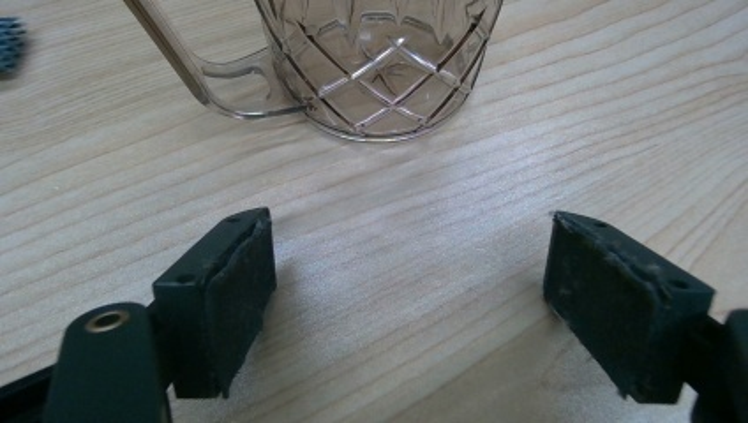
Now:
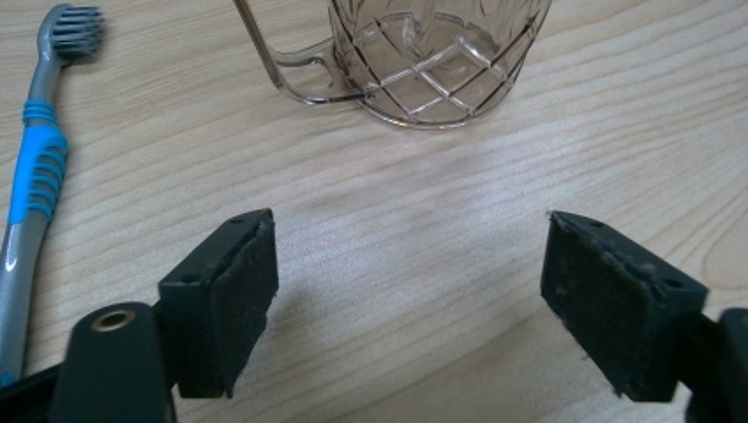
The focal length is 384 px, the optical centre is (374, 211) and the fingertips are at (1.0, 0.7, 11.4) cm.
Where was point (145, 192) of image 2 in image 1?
[57, 224]
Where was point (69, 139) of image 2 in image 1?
out of view
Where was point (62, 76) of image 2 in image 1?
out of view
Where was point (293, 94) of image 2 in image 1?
[223, 109]
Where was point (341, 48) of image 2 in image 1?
[275, 56]
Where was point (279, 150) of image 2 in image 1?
[212, 171]
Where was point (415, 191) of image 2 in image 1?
[362, 212]
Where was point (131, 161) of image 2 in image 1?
[44, 188]
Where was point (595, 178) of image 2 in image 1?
[563, 192]
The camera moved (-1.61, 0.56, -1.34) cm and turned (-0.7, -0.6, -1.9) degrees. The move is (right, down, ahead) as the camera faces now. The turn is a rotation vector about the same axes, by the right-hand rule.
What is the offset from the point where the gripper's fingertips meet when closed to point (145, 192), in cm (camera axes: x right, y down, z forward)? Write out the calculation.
Same point in image 1: (57, 224)
Lens distortion: small
With the camera's turn undone = (57, 224) rotated by (0.7, 0.6, 1.9) degrees = (64, 209)
Shift in x = 64 - 145 = -81 px
Pixels from centre = 64 - 374 = -310 px
Depth = (focal length × move right - pixels from centre × move ahead) / shift = (384 × (-1.61) - (-310) × (-1.34)) / (-81) = (-618.24 - 415.4) / (-81) = -1033.64 / (-81) = 12.8 cm
Right of the camera = (x - centre x) × depth / focal length = (145 - 374) × 12.8 / 384 = -7.6 cm
Down from the camera = (y - centre y) × depth / focal length = (192 - 211) × 12.8 / 384 = -0.6 cm
Offset = (right, down, depth) - fingertips = (-7.6, -0.6, 12.8) - (1.0, 0.7, 11.4) = (-8.6, -1.3, 1.4) cm
Would the fingertips close on that exact spot? no
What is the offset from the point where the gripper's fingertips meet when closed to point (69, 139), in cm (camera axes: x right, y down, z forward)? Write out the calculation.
Same point in image 1: out of view, so can't triangulate
Estimated depth ≈ 13.5 cm
Right of the camera = (x - centre x) × depth / focal length = (69 - 374) × 13.5 / 384 = -10.7 cm
Down from the camera = (y - centre y) × depth / focal length = (139 - 211) × 13.5 / 384 = -2.5 cm
Offset = (right, down, depth) - fingertips = (-10.7, -2.5, 13.5) - (1.0, 0.7, 11.4) = (-11.7, -3.2, 2.1) cm
Would the fingertips close on that exact spot? no
